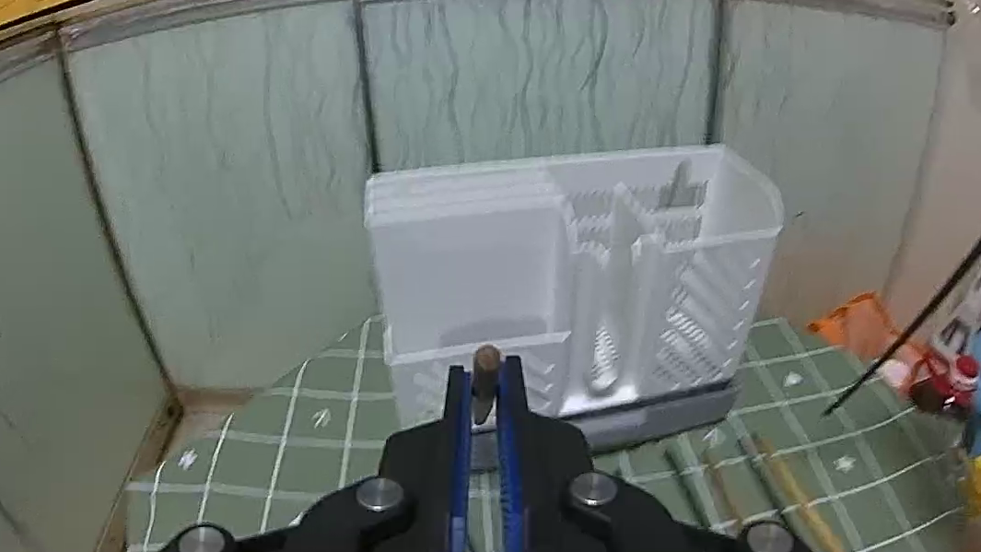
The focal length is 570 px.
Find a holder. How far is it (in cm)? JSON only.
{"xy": [571, 272], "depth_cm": 30.0}
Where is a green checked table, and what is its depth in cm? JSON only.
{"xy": [313, 447], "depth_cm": 38.1}
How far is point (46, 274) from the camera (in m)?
0.610
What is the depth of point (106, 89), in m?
0.649
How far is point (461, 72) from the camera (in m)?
0.672
